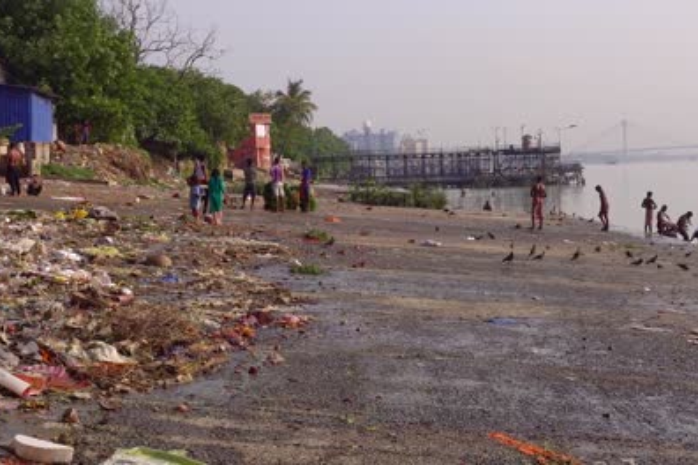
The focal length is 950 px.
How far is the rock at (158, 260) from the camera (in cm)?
1111.7
